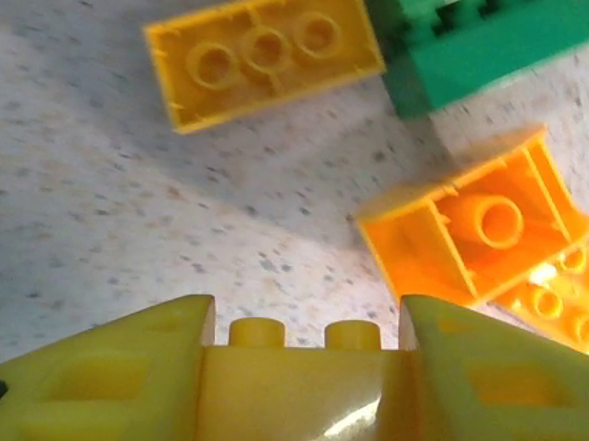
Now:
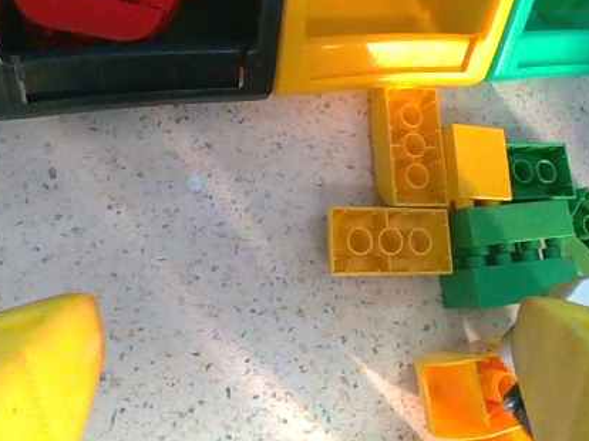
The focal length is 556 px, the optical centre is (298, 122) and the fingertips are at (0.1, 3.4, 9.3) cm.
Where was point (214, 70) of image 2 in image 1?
out of view
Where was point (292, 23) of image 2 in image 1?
out of view
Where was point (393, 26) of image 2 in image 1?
out of view
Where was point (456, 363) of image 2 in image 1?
[404, 209]
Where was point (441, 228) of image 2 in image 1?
[349, 3]
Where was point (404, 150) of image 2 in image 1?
out of view
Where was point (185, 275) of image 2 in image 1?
out of view
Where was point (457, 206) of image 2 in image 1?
out of view
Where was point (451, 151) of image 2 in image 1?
out of view
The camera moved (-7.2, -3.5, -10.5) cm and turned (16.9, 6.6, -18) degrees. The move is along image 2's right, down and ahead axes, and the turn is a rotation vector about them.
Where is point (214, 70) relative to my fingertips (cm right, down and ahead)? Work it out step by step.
Same point in image 1: out of view, so can't triangulate
Estimated depth ≈ 24.4 cm
Right of the camera = (x - centre x) × depth / focal length = (214 - 298) × 24.4 / 556 = -3.7 cm
Down from the camera = (y - centre y) × depth / focal length = (70 - 122) × 24.4 / 556 = -2.3 cm
From the fingertips = (right, down, depth) - fingertips = (-3.7, -2.3, 24.4) - (0.1, 3.4, 9.3) = (-3.8, -5.7, 15.1) cm
Would closing now pinch that exact spot? no
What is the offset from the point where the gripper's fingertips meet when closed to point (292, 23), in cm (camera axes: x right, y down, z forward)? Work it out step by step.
Same point in image 1: out of view, so can't triangulate
Estimated depth ≈ 24.0 cm
Right of the camera = (x - centre x) × depth / focal length = (292 - 298) × 24.0 / 556 = -0.3 cm
Down from the camera = (y - centre y) × depth / focal length = (23 - 122) × 24.0 / 556 = -4.3 cm
From the fingertips = (right, down, depth) - fingertips = (-0.3, -4.3, 24.0) - (0.1, 3.4, 9.3) = (-0.4, -7.7, 14.7) cm
Would closing now pinch that exact spot? no
